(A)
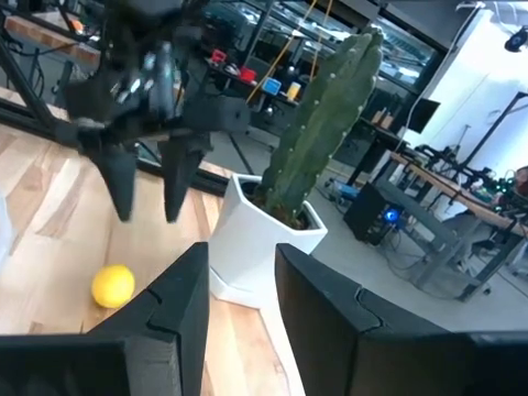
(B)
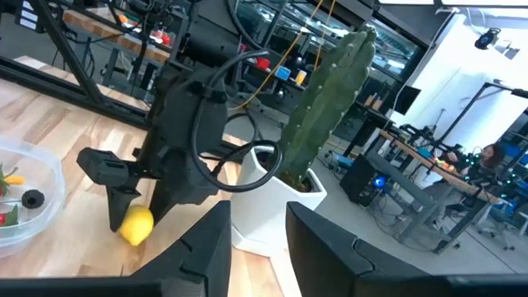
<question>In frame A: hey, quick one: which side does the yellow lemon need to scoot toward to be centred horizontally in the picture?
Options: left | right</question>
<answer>right</answer>
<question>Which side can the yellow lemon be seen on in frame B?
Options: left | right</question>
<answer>left</answer>
